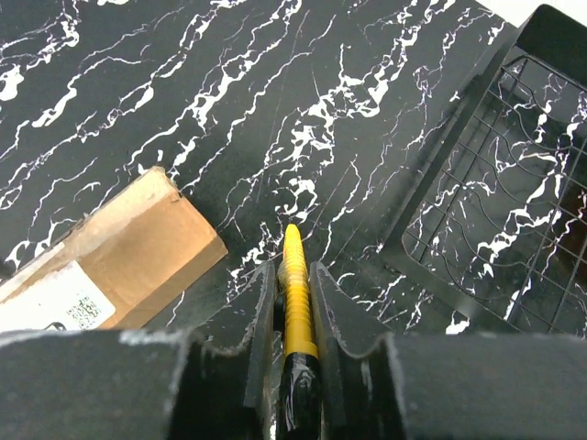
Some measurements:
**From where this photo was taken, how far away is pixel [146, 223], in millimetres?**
In camera coordinates, pixel [146, 223] has a depth of 250 millimetres.

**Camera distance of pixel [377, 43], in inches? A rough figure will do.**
Along the camera's viewing axis, pixel [377, 43] is 16 inches out.

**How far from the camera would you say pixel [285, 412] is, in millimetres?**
Looking through the camera, pixel [285, 412] is about 86 millimetres away.

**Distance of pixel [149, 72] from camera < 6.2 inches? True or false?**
False

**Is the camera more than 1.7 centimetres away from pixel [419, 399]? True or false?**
True

